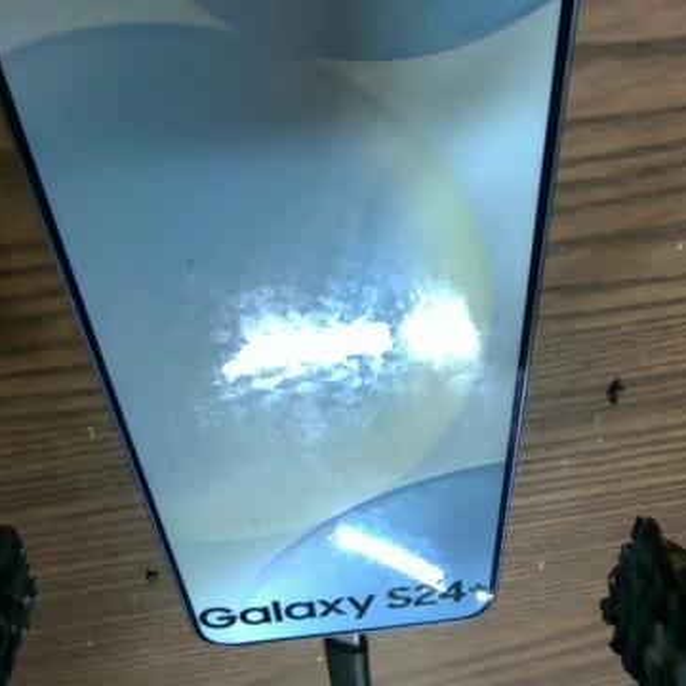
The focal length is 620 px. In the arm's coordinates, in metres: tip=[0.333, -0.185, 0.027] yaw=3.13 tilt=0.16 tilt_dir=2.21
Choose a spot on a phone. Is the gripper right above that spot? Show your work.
Phone: pixel (286, 151)
Where the gripper would land: (314, 445)
Error right in the image ≈ -0.004 m
Error up in the image ≈ 0.056 m
Image right, in the arm's axes = (cos(yaw), sin(yaw)) = (cos(3.13), sin(3.13)) = (-1.000, 0.012)
Image up, in the arm's axes = (-sin(yaw), cos(yaw)) = (-0.012, -1.000)
Move = error right · image right + error up · image up = -0.004 · (-1.000, 0.012) + 0.056 · (-0.012, -1.000) = (0.003, -0.056) m
New position = tip + move = (0.333, -0.185) + (0.003, -0.056) = (0.336, -0.241) m
Distance to move = √(0.003² + (-0.056)²) = 0.056 m
Lined up (within 0.02 m)? 0.056 ≥ 0.02, so no
